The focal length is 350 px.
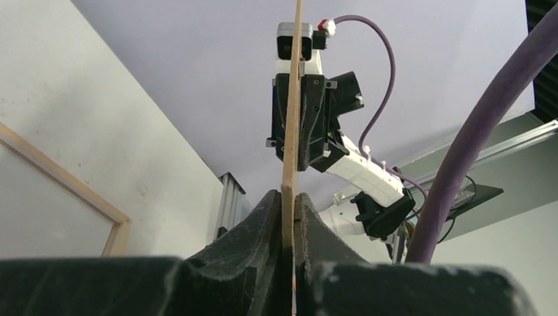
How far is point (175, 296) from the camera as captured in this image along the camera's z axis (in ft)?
0.105

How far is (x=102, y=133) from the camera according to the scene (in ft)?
2.141

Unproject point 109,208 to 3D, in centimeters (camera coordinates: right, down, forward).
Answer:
(-27.4, 8.2, 58.6)

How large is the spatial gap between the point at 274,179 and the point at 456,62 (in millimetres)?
606

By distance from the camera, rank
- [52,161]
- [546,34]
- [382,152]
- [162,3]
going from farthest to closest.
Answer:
[382,152], [162,3], [52,161], [546,34]

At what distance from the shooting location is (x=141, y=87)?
0.884 m

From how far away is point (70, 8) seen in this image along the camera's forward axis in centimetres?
72.0

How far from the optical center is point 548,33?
69 millimetres

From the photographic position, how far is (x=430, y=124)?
1.015 m

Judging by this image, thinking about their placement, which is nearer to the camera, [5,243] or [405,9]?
[5,243]

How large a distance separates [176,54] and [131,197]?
1.214 ft

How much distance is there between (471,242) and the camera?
7.931 ft

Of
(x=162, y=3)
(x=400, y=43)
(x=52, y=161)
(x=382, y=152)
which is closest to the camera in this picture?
(x=52, y=161)

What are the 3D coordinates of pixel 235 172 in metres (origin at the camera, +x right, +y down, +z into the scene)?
(-0.125, 0.043, 1.050)

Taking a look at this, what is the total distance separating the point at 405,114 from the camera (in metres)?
0.989

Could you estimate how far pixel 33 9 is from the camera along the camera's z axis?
24.79 inches

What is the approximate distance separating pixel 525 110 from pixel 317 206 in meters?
0.692

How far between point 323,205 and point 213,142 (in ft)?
1.356

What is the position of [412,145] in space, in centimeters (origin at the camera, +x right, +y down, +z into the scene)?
(41.1, -3.7, 105.5)

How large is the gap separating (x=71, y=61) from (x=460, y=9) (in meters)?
0.857

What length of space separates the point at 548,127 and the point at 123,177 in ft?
3.403

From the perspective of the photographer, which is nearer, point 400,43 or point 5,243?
point 5,243

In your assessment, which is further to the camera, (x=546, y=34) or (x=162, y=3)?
(x=162, y=3)
